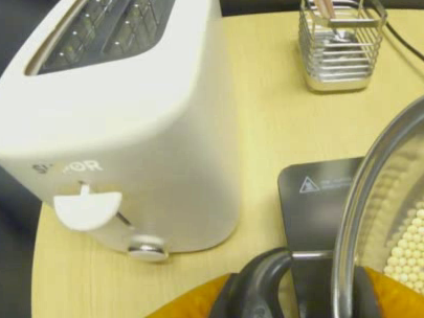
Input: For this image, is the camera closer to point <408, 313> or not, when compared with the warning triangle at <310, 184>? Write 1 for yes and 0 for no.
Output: 1
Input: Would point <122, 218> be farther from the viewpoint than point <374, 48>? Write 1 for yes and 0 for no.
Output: 0
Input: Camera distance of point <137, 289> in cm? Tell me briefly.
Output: 23.9 centimetres.
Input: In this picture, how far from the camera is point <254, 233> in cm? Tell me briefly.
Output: About 25.5 centimetres.
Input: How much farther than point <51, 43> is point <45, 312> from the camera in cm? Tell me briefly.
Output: Roughly 5.9 centimetres farther from the camera.
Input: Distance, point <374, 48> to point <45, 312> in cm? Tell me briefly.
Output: Somewhere around 42.5 centimetres.
